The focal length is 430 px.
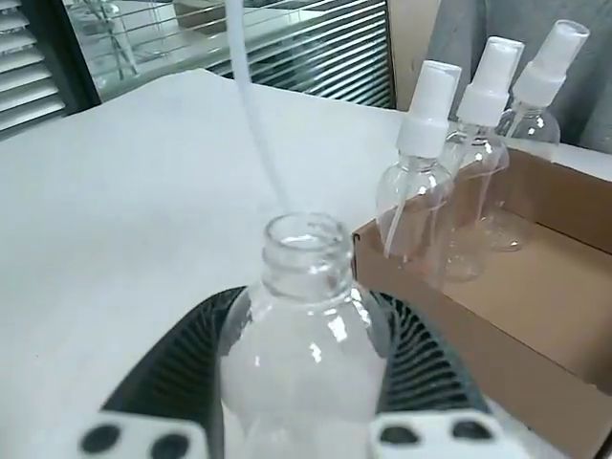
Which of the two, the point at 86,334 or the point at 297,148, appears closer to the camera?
the point at 86,334

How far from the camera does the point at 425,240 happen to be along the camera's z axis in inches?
9.72

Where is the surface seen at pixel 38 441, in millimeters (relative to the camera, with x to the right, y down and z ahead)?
(-155, 119, 242)

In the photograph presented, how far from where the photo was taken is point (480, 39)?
499 millimetres

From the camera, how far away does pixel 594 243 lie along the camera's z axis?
33.2cm

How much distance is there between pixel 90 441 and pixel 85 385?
0.763 ft

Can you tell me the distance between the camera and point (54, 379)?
27.3 centimetres

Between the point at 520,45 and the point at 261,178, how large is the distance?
0.284 m

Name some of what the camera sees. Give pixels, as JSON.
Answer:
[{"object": "clear uncapped plastic bottle", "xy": [306, 363]}]

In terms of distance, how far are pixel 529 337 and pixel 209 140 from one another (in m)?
0.416

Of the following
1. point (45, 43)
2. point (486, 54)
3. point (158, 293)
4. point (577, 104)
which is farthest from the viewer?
point (45, 43)

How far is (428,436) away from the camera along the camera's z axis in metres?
0.073

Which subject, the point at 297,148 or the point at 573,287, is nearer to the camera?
the point at 573,287

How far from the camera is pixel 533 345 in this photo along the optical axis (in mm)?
268

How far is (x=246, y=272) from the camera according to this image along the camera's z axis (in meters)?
0.335

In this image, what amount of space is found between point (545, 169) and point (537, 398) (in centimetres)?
17.8

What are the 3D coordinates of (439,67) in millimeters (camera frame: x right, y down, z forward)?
(56, -73, 194)

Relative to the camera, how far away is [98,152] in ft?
1.765
